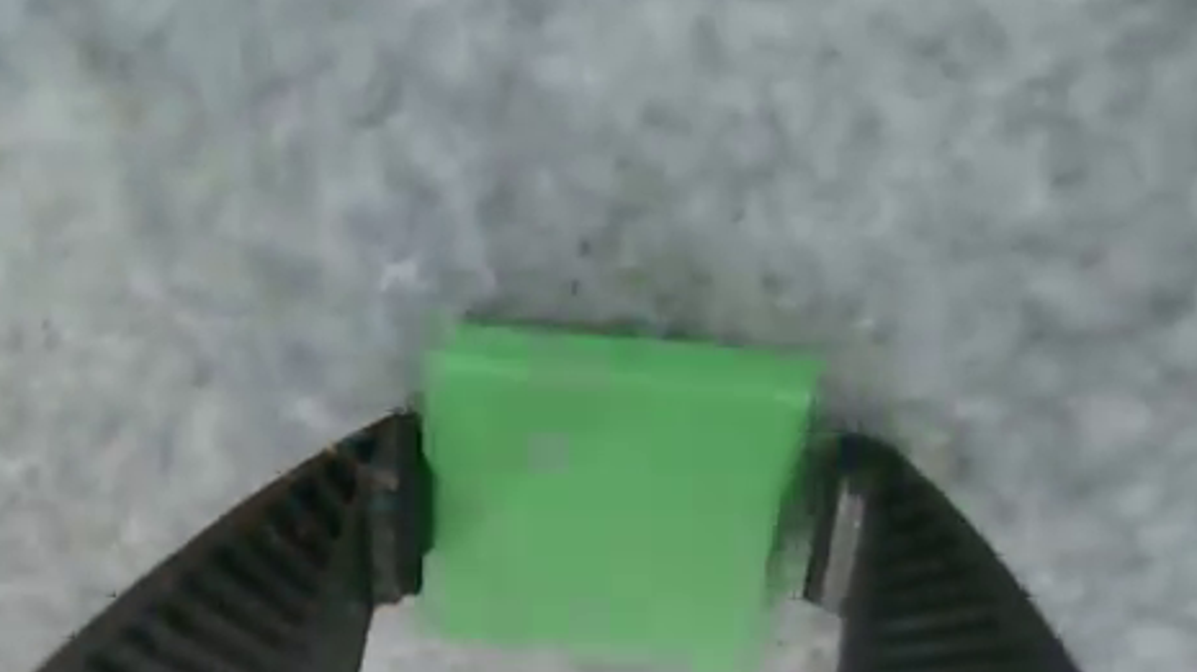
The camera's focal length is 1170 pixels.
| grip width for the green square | 4.0 centimetres |
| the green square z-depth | 12.5 centimetres |
